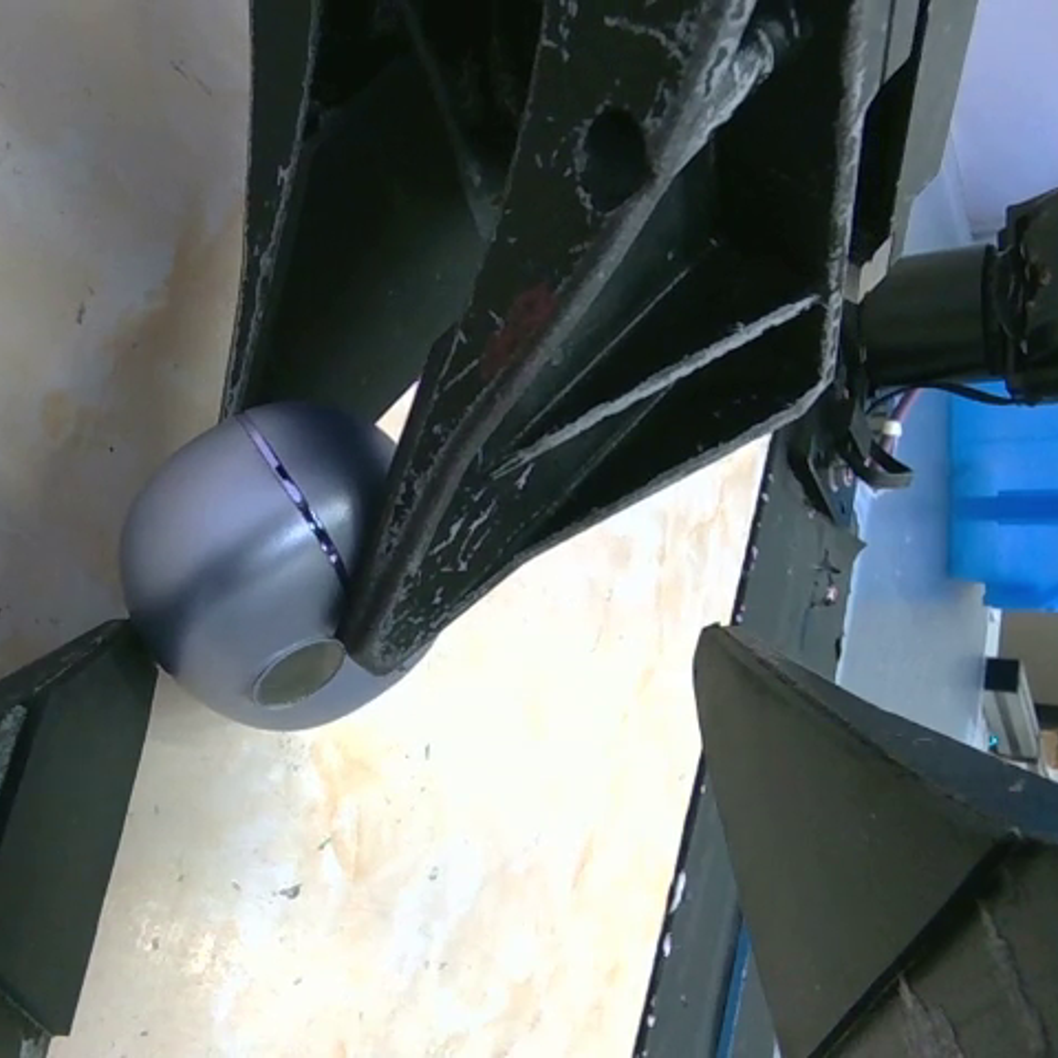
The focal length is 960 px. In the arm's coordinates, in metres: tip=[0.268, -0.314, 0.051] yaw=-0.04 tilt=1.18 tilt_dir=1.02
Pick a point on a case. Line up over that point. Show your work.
Case: pixel (236, 585)
Spot straight below the gripper: (249, 643)
Error right in the image ≈ -0.033 m
Error up in the image ≈ 0.011 m
Image right, in the arm's axes = (cos(yaw), sin(yaw)) = (cos(-0.04), sin(-0.04)) = (0.999, -0.040)
Image up, in the arm's axes = (-sin(yaw), cos(yaw)) = (0.040, 0.999)
Move = error right × image right + error up × image up = -0.033 × (0.999, -0.040) + 0.011 × (0.040, 0.999) = (-0.033, 0.012) m
Goal = tip + move = (0.268, -0.314) + (-0.033, 0.012) = (0.235, -0.302) m
Length of the move = √((-0.033)² + 0.012²) = 0.035 m
Already lined up (within 0.02 m)? 0.035 ≥ 0.02, so no
